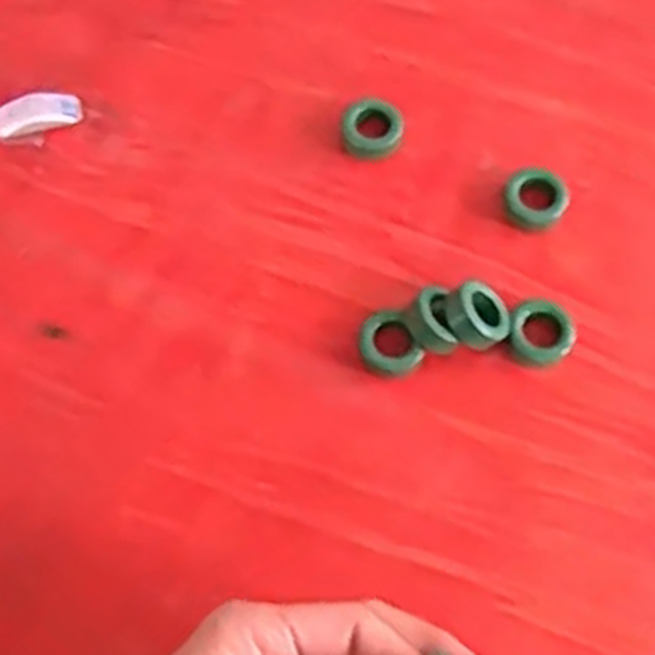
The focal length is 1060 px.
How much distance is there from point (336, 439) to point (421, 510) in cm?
4.9

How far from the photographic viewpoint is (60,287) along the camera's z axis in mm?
505

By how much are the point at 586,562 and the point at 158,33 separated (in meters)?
0.34

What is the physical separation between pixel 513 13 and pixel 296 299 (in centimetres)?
19.9

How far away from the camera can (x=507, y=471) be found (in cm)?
47.2

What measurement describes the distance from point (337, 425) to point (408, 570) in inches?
2.79

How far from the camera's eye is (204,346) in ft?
1.62

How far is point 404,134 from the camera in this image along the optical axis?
0.54 meters

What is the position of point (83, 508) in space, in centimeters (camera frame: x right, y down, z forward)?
(-10.5, 7.8, 46.3)

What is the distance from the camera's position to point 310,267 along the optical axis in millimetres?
511

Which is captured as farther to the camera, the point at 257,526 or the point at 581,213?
the point at 581,213

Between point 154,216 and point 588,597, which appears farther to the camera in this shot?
point 154,216

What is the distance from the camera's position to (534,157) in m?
0.53

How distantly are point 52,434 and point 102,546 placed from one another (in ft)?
0.18

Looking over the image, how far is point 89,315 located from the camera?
1.648 feet

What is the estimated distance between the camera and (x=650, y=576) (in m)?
0.45

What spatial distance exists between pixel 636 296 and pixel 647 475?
89mm

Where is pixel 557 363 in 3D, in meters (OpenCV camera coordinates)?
(0.107, 0.017, 0.491)

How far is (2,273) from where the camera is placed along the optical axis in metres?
0.51

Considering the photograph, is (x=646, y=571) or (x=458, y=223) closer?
(x=646, y=571)

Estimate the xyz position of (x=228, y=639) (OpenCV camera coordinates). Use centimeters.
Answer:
(-3.3, 10.4, 35.9)
